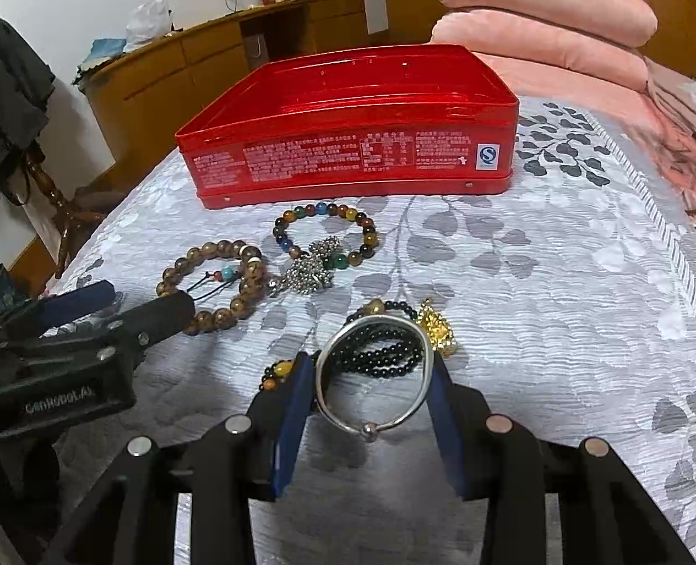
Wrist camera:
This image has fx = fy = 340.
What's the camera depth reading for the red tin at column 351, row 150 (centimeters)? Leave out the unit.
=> 20.7
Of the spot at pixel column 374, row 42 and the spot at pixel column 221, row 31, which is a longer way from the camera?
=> spot at pixel column 374, row 42
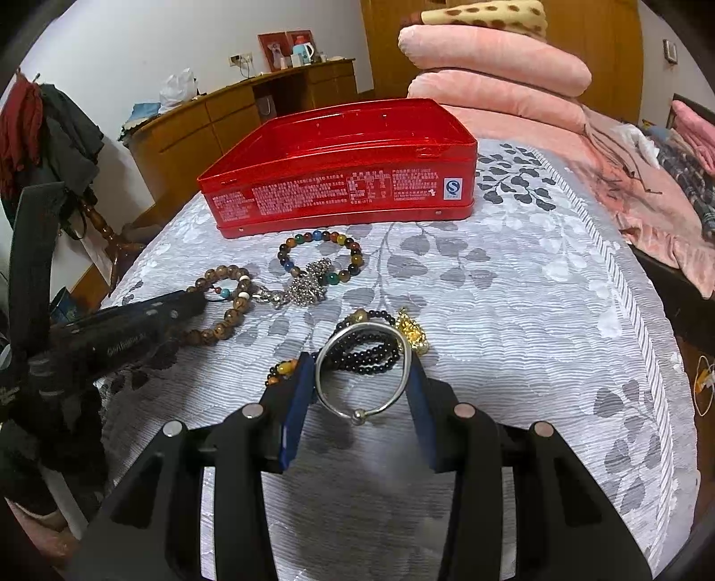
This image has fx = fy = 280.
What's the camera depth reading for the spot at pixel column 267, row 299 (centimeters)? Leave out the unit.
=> 18.4
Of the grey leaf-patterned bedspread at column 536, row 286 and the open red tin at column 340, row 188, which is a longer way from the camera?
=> open red tin
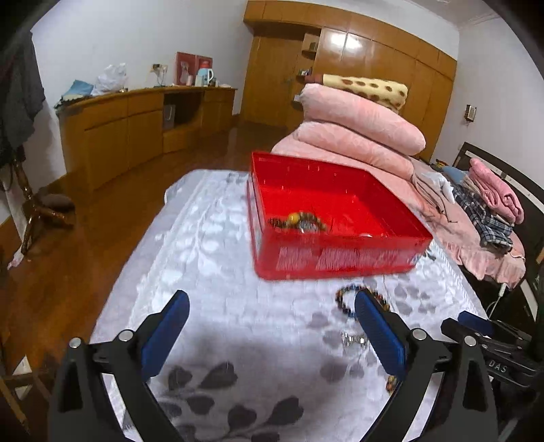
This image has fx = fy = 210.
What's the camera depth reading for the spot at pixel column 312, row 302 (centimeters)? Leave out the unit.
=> 20.7
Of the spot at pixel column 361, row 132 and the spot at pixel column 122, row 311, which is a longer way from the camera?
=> spot at pixel column 361, row 132
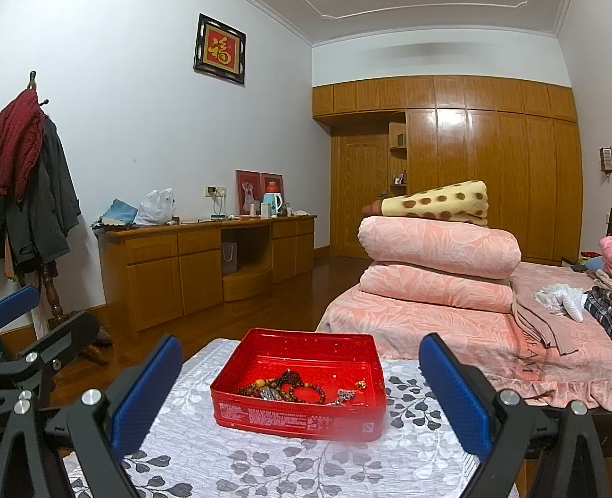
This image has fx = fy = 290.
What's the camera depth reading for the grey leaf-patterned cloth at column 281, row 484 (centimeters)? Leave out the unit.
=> 26.0
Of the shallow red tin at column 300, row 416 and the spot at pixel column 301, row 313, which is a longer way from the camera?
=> spot at pixel column 301, row 313
